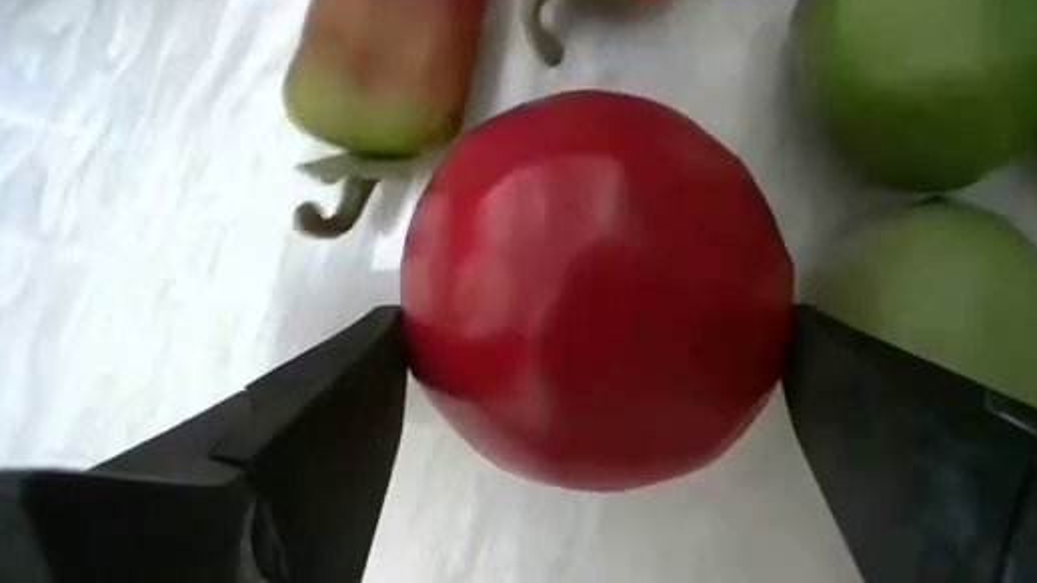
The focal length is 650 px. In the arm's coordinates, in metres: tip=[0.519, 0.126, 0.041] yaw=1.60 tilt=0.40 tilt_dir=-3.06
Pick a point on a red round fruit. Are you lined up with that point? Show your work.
Red round fruit: at (589, 283)
Spot straight below the gripper: (594, 342)
Error right in the picture ≈ -0.002 m
Error up in the picture ≈ 0.010 m
Picture right, in the arm's axes = (cos(yaw), sin(yaw)) = (cos(1.60), sin(1.60)) = (-0.029, 1.000)
Picture up, in the arm's axes = (-sin(yaw), cos(yaw)) = (-1.000, -0.029)
Move = error right × picture right + error up × picture up = -0.002 × (-0.029, 1.000) + 0.010 × (-1.000, -0.029) = (-0.010, -0.002) m
Goal = tip + move = (0.519, 0.126) + (-0.010, -0.002) = (0.509, 0.124) m
Distance to move = √((-0.010)² + (-0.002)²) = 0.010 m
Lined up (within 0.02 m)? 0.010 < 0.02, so yes
